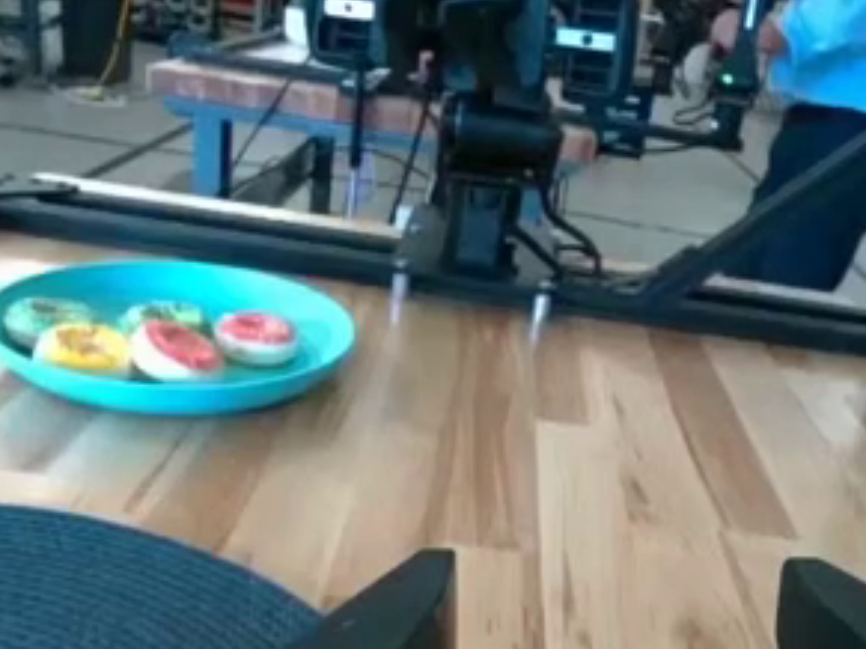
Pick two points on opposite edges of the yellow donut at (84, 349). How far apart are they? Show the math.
Actual span ≈ 4.8 cm
Edges: (38, 341), (130, 354)
Apparent span = sqrt((130 - 38)^2 + (354 - 341)^2) = 93 px
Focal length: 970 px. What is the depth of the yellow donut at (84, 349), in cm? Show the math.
Depth = focal length * actual span / apparent span = 970 * 4.8 / 93 = 50.1 cm
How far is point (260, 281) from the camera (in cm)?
64.2
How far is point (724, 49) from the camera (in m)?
2.465
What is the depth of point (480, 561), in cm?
42.8
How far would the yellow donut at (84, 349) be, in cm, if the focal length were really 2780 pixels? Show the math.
Depth = focal length * actual span / apparent span = 2780 * 4.8 / 93 = 143.5 cm
